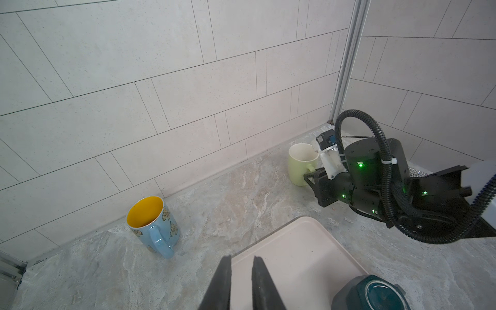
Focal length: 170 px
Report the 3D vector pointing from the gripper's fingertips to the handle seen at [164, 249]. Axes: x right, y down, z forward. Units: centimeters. (-15.6, 11.4, 26.9)
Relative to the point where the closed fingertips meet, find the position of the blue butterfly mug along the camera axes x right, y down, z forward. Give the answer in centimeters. (-17.5, 7.9, 27.2)
